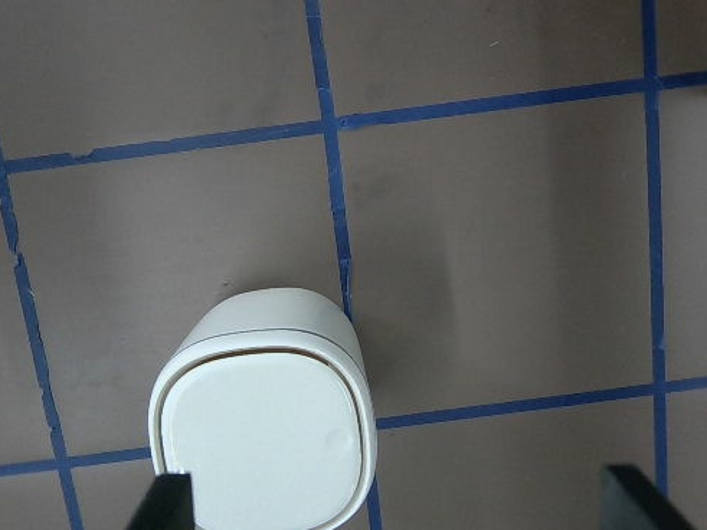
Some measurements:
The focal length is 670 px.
[request] How far forward of the tool tip is the lid, along the tool axis? Use a full sentence.
[reply] Looking down the gripper's axis, the fingertips are behind the lid by 9 in.
[request] to reach the lid do the jaws go right?
[reply] no
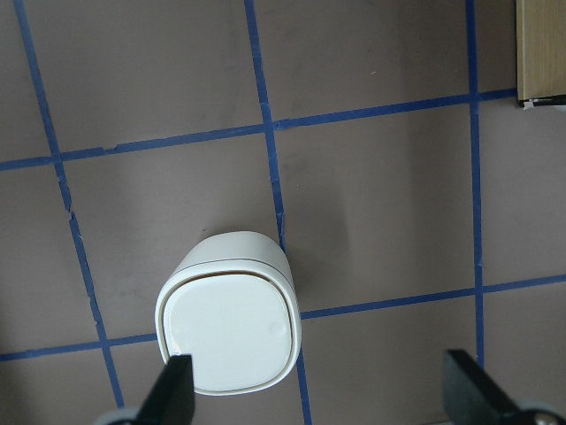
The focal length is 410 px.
[request] How far forward of the tool tip is the lid, along the tool axis? Use a full sentence.
[reply] Looking down the gripper's axis, the fingertips are behind the lid by 8 in.
[request] to reach the lid do the jaws go right?
[reply] no
